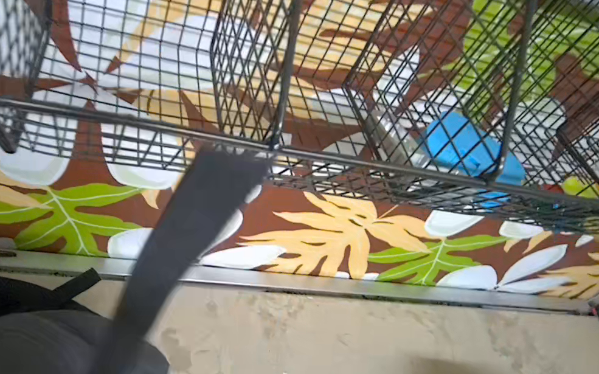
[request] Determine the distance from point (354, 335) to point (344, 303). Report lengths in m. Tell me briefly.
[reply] Around 0.042 m, point to point.
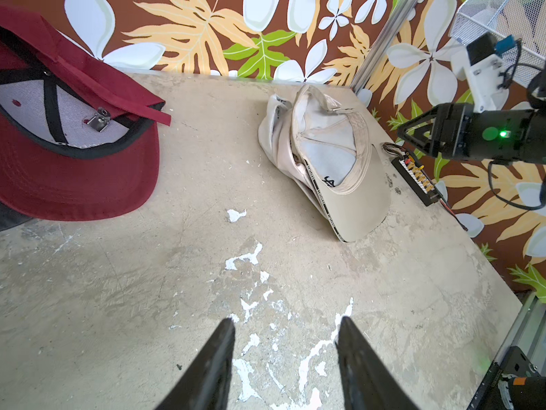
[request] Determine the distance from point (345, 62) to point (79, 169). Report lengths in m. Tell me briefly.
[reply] Around 0.734 m, point to point.
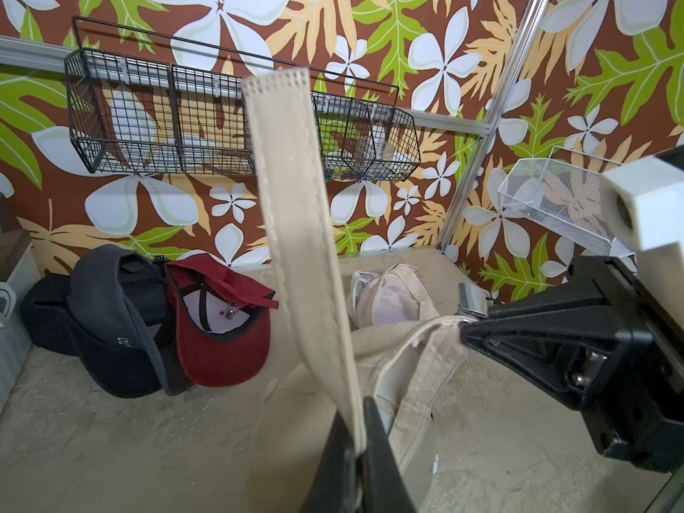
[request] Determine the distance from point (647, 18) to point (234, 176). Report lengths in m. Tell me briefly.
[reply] Around 0.871 m, point to point.
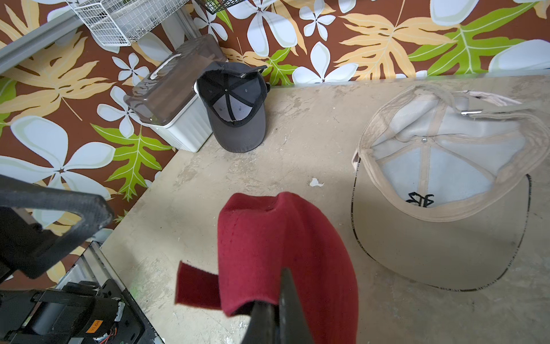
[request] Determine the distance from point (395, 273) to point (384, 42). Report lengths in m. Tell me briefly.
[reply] Around 0.498 m, point to point.
